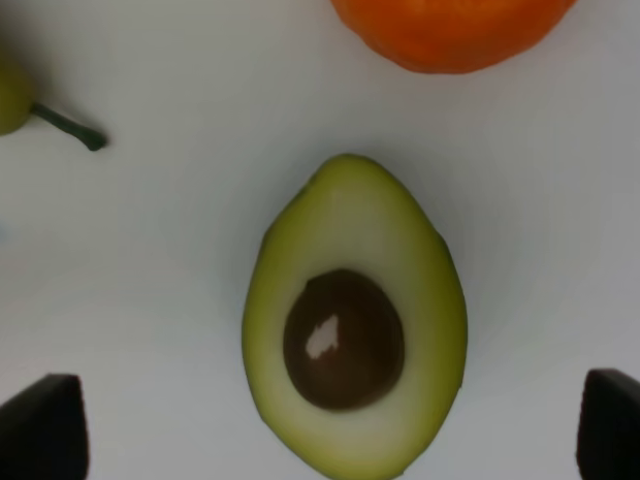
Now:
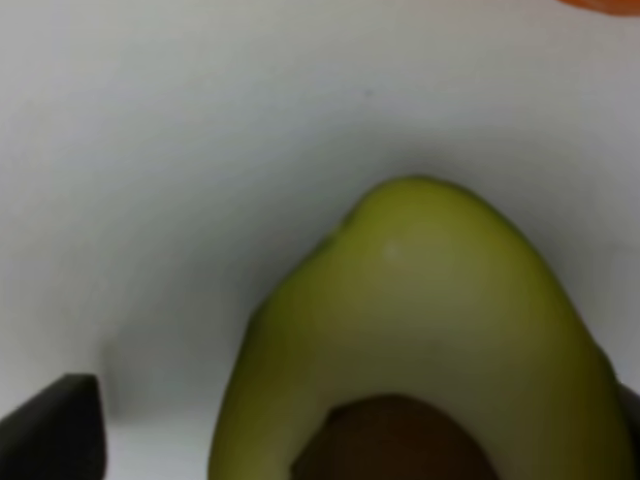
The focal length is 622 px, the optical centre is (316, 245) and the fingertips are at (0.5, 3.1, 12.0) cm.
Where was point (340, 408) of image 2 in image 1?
[312, 279]
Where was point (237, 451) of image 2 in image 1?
[257, 311]
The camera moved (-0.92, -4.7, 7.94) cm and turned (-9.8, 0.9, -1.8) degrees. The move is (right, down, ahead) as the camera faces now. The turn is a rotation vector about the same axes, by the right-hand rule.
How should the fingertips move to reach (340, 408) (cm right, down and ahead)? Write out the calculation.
In image 1: (312, 279)
Lens distortion: small
Without the rotation = (312, 279) rotated by (9.8, -0.9, 1.8) degrees = (303, 172)
Shift in y = 172 - 408 = -236 px
Pixels from centre = 172 - 245 = -73 px
Depth = (focal length · move down - pixels from centre · move ahead) / shift = (622 · (-4.7) - (-73) · 7.94) / (-236) = (-2923.4 - (-579.62)) / (-236) = -2343.78 / (-236) = 9.9 cm
Right of the camera = (x - centre x) · depth / focal length = (340 - 316) · 9.9 / 622 = 0.4 cm
Down from the camera = (y - centre y) · depth / focal length = (408 - 245) · 9.9 / 622 = 2.6 cm
From the fingertips = (right, down, depth) - fingertips = (0.4, 2.6, 9.9) - (0.5, 3.1, 12.0) = (-0.1, -0.5, -2.1) cm
Between the fingers? maybe
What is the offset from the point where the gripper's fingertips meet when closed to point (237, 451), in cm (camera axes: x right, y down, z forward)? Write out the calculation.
In image 1: (257, 311)
Lens distortion: small
Without the rotation = (257, 311) rotated by (9.8, -0.9, 1.8) degrees = (247, 202)
Shift in y = 202 - 451 = -249 px
Pixels from centre = 202 - 245 = -43 px
Depth = (focal length · move down - pixels from centre · move ahead) / shift = (622 · (-4.7) - (-43) · 7.94) / (-249) = (-2923.4 - (-341.42)) / (-249) = -2581.98 / (-249) = 10.4 cm
Right of the camera = (x - centre x) · depth / focal length = (237 - 316) · 10.4 / 622 = -1.3 cm
Down from the camera = (y - centre y) · depth / focal length = (451 - 245) · 10.4 / 622 = 3.4 cm
From the fingertips = (right, down, depth) - fingertips = (-1.3, 3.4, 10.4) - (0.5, 3.1, 12.0) = (-1.8, 0.3, -1.6) cm
Between the fingers? yes
